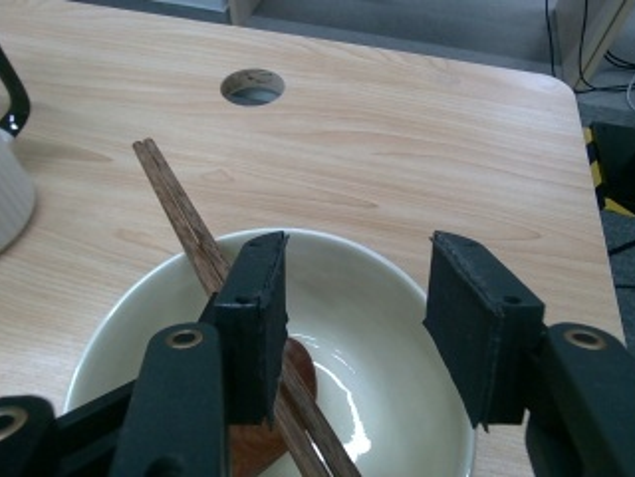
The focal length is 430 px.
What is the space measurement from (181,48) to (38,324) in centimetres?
25.6

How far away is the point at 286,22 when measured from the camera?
5.021ft

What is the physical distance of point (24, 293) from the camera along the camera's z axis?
224mm

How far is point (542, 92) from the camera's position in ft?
1.113

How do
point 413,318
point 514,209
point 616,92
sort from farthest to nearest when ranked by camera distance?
1. point 616,92
2. point 514,209
3. point 413,318

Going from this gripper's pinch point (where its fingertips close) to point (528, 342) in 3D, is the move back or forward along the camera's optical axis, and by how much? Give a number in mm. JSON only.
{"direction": "back", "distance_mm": 40}

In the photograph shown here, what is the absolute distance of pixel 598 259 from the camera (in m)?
0.243

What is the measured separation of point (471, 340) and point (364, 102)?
0.903ft

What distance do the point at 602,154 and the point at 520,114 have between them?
1037 mm

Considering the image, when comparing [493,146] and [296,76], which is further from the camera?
[296,76]

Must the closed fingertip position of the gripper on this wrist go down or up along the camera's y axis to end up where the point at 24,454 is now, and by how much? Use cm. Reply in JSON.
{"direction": "down", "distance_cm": 1.8}

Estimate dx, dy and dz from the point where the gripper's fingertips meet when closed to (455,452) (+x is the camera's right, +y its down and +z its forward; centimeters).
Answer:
(3.0, 5.5, 1.1)

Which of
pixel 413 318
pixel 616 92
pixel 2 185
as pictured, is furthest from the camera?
pixel 616 92

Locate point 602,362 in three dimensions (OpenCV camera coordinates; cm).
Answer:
(4.2, 1.8, 6.2)

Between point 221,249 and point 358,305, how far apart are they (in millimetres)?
58

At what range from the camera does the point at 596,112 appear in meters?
1.285

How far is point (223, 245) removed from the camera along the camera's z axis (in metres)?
0.159

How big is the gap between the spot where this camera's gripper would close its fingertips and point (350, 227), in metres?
0.142

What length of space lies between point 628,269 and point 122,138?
3.523 feet

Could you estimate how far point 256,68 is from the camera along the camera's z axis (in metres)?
0.350

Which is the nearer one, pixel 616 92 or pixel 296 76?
pixel 296 76

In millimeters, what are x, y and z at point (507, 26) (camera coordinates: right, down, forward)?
(685, -764, 1538)

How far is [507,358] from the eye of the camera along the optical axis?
0.073m

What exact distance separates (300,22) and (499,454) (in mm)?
1606

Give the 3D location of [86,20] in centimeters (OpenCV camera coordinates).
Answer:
(-21.0, -19.7, 39.0)

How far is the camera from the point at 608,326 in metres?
0.218
